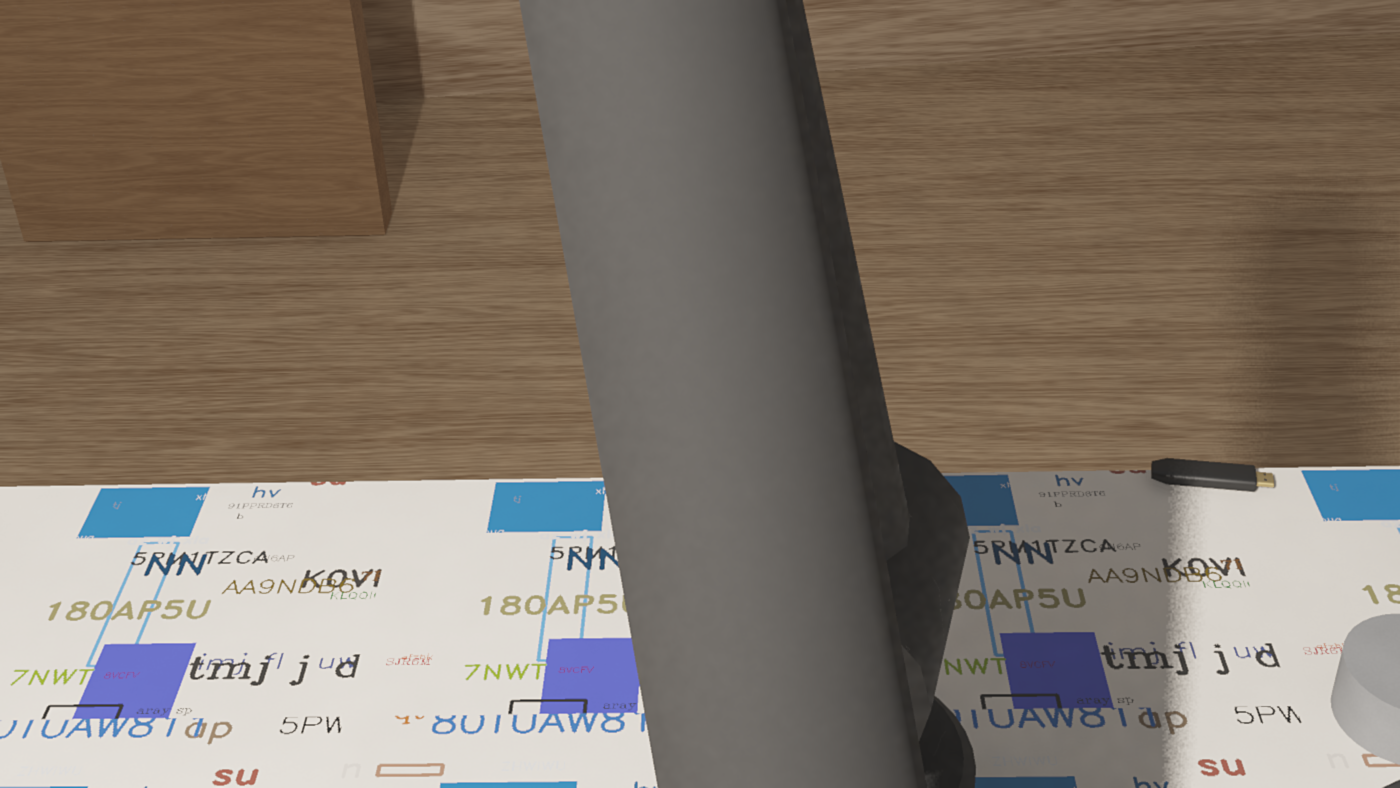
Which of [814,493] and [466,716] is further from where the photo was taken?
[466,716]

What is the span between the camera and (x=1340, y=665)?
1.913ft

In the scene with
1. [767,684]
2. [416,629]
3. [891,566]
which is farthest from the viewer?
[416,629]

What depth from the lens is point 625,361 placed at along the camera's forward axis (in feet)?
1.066

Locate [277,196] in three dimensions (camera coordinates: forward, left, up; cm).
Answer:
(273.6, 67.3, 31.5)

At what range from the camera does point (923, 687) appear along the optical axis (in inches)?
18.03

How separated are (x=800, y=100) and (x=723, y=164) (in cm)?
2.7

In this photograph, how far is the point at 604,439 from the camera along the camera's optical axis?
13.18 inches

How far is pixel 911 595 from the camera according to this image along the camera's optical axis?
0.466m

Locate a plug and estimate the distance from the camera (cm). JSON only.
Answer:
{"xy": [1209, 474], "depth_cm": 69.2}

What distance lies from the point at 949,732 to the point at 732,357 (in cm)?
25.9

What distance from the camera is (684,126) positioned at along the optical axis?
319 millimetres

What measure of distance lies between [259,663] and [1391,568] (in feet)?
1.393

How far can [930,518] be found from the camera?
0.493 metres

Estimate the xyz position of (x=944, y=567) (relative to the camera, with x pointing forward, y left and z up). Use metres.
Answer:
(0.487, -0.069, -0.049)

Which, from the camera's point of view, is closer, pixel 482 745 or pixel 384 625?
pixel 482 745

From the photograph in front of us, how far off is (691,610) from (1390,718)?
0.339 meters

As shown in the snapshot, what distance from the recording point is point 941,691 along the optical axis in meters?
0.604
